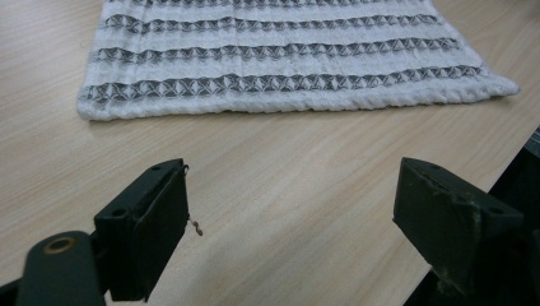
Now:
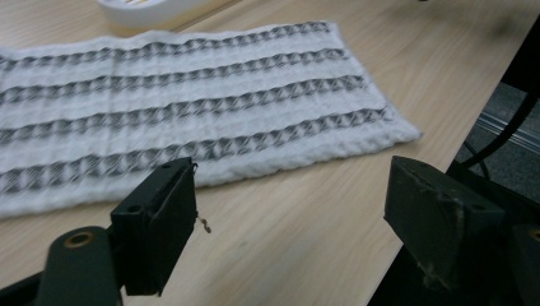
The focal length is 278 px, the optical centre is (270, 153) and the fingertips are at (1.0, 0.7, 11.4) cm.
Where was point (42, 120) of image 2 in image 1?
[182, 47]
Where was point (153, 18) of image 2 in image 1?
out of view
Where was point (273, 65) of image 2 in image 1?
[373, 24]
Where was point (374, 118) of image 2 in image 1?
[471, 74]
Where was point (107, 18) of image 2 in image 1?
out of view
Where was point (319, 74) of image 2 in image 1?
[416, 34]
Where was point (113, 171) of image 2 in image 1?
[251, 88]
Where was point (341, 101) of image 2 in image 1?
[439, 58]
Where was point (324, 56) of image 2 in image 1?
[419, 20]
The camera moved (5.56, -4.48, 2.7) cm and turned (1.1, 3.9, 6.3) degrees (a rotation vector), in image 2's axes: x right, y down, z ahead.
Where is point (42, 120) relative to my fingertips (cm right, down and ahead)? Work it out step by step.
In image 1: (182, 47)
Lens distortion: small
Corrected for the turn = (182, 47) rotated by (-1.1, -3.9, -6.3) degrees = (150, 62)
Shift in x = 150 - 42 = 108 px
Pixels from centre = 150 - 270 = -120 px
Depth = (focal length * move right - pixels from centre * move ahead) / shift = (278 * 5.56 - (-120) * 2.7) / 108 = (1545.68 - (-324)) / 108 = 1869.68 / 108 = 17.3 cm
Right of the camera ~ -14.4 cm
Down from the camera ~ -2.1 cm
From the fingertips = (right, down, depth) - fingertips = (-14.4, -2.1, 17.3) - (1.0, 0.7, 11.4) = (-15.4, -2.8, 5.9) cm
Would the fingertips close on that exact spot? no
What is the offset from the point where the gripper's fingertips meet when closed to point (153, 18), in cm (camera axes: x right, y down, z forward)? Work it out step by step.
In image 1: out of view, so can't triangulate
Depth ~ 21.9 cm
Right of the camera = (x - centre x) * depth / focal length = (153 - 270) * 21.9 / 278 = -9.2 cm
Down from the camera = (y - centre y) * depth / focal length = (18 - 153) * 21.9 / 278 = -10.6 cm
From the fingertips = (right, down, depth) - fingertips = (-9.2, -10.6, 21.9) - (1.0, 0.7, 11.4) = (-10.2, -11.3, 10.5) cm
Would the fingertips close on that exact spot? no
